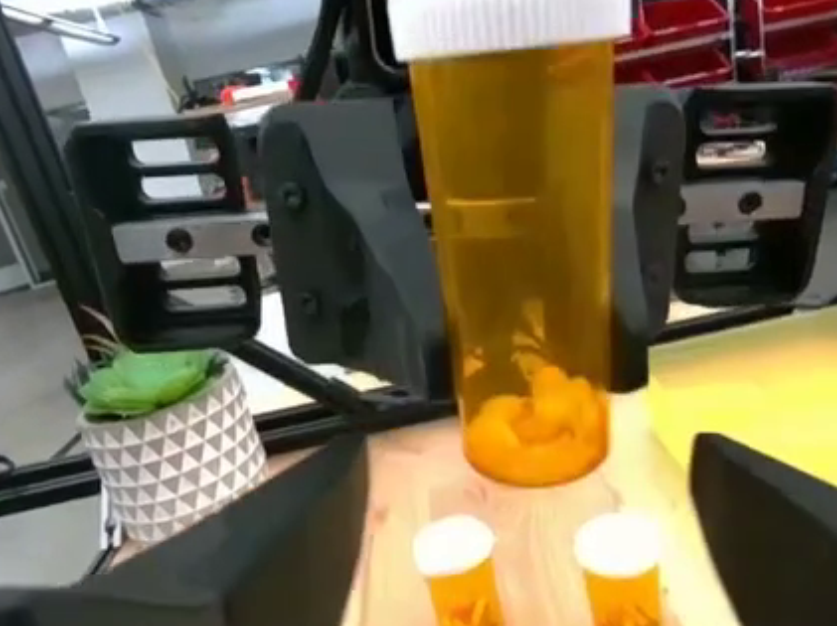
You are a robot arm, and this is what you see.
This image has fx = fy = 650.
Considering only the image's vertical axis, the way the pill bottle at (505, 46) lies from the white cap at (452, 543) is up.
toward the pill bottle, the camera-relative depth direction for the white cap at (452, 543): closer
